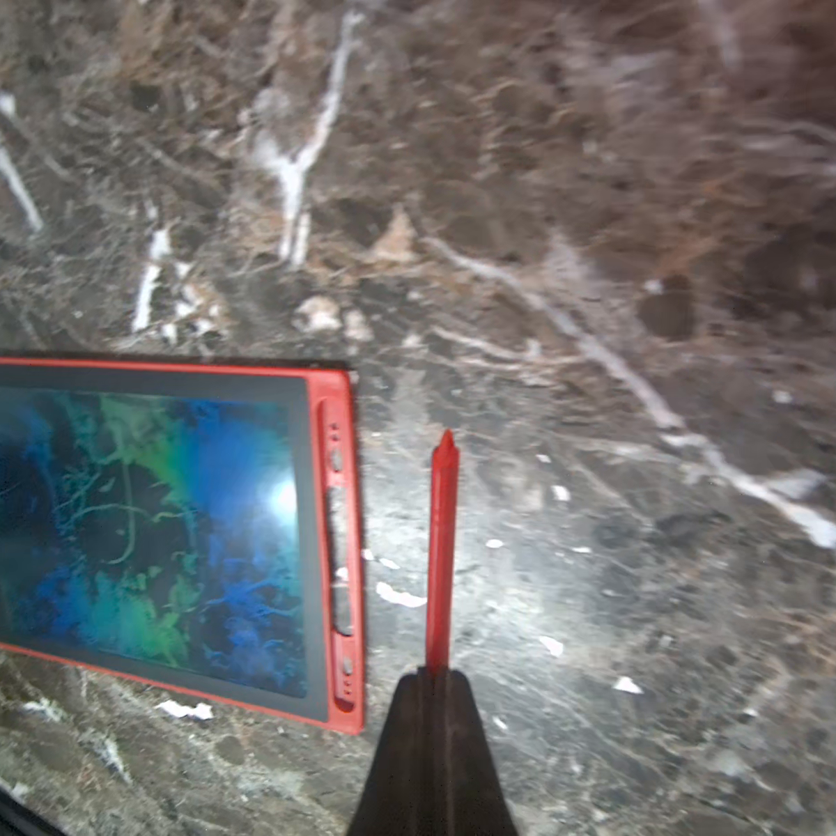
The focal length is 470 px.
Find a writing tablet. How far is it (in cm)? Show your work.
Location: (142, 489)
Opposite edges: (130, 678), (141, 362)
Span in pixels = √((141 − 130)² + (678 − 362)²) = 316 px
True span ≈ 14.6 cm
Distance = focal length × true span / span in pixels = 470 × 14.6 / 316 = 21.7 cm
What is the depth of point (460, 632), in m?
0.177
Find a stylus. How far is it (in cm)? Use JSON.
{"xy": [439, 561], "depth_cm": 8.7}
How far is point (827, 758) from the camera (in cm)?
15.2
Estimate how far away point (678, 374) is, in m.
0.139
